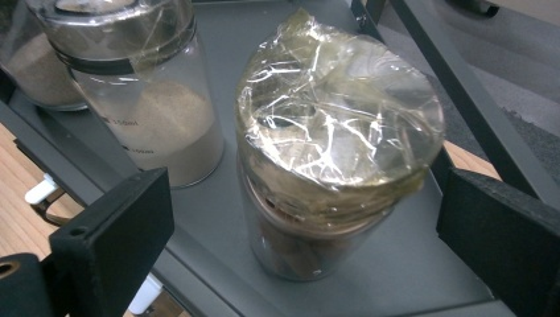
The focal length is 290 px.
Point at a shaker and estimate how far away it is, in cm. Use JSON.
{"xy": [127, 44], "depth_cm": 9.8}
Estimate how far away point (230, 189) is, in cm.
17.3
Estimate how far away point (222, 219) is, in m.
0.16
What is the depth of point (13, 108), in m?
0.20
